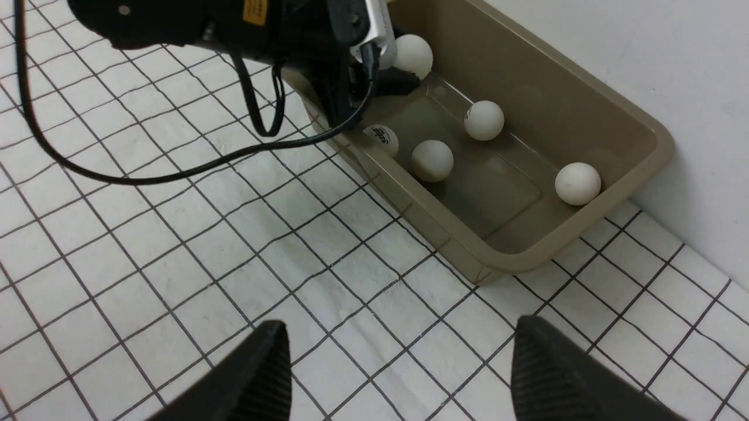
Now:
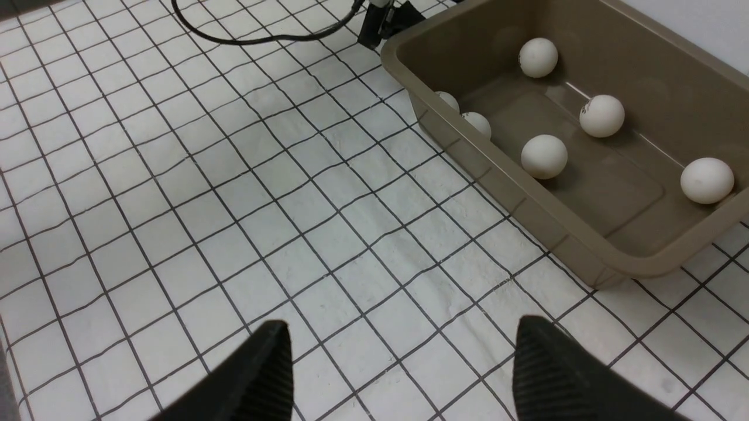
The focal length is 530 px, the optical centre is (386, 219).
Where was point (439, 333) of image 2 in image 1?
[329, 337]
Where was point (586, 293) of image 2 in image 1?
[469, 290]
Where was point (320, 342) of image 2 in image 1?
[204, 355]
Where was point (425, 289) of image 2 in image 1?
[315, 293]
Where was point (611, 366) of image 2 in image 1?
[492, 358]
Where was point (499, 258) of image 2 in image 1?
[388, 259]
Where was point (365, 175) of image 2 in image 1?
[253, 180]
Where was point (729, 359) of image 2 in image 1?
[597, 345]
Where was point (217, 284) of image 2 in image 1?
[89, 299]
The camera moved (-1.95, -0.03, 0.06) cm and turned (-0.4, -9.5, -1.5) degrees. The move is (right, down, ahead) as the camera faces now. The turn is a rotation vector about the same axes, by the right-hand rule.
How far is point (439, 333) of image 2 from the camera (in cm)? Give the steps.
In image 1: (329, 337)
Lens distortion: small
With the camera's turn undone = (329, 337) rotated by (0.4, 9.5, 1.5) degrees = (414, 332)
Disparity in x = 414 - 439 = -25 px
Pixels from centre = 414 - 386 = 28 px
Depth = (focal length * move right - pixels from centre * move ahead) / disparity = (530 * (-1.95) - 28 * 0.06) / (-25) = (-1033.5 - 1.68) / (-25) = -1035.18 / (-25) = 41.4 cm
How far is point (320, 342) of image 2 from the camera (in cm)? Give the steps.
In image 1: (204, 355)
Lens distortion: small
With the camera's turn undone = (204, 355) rotated by (0.4, 9.5, 1.5) degrees = (295, 342)
Disparity in x = 295 - 320 = -25 px
Pixels from centre = 295 - 386 = -91 px
Depth = (focal length * move right - pixels from centre * move ahead) / disparity = (530 * (-1.95) - (-91) * 0.06) / (-25) = (-1033.5 - (-5.46)) / (-25) = -1028.04 / (-25) = 41.1 cm
